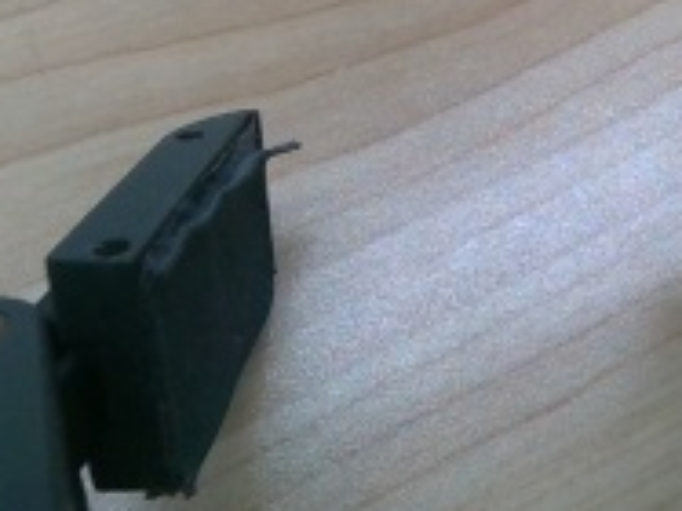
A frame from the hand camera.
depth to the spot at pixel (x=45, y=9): 13 centimeters
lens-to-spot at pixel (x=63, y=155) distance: 12 centimeters
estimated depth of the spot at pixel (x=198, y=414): 7 centimeters
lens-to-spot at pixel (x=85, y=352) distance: 7 centimeters
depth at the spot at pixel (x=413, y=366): 10 centimeters
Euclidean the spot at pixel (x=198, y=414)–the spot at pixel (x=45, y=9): 8 centimeters
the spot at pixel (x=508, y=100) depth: 12 centimeters
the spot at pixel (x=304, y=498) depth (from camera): 10 centimeters
